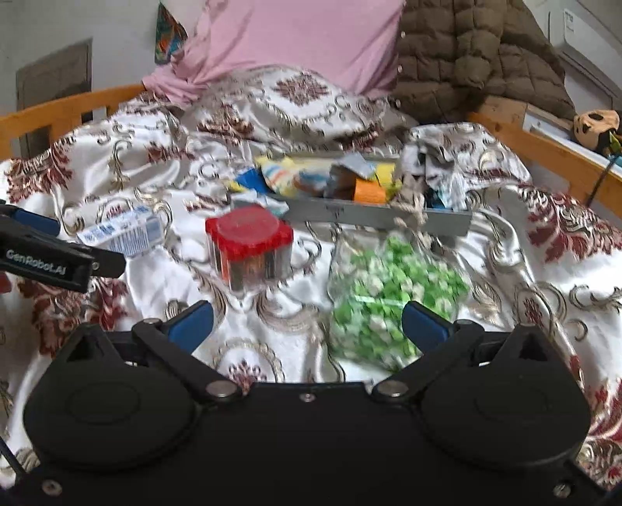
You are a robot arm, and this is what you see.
The surface at <207, 314> sits 12cm from the camera.
Measured in 3D, the distance from the surface at <319, 373> to the surface at <221, 50> is 128cm.
The range from the camera to the surface at <221, 50> is 95cm.
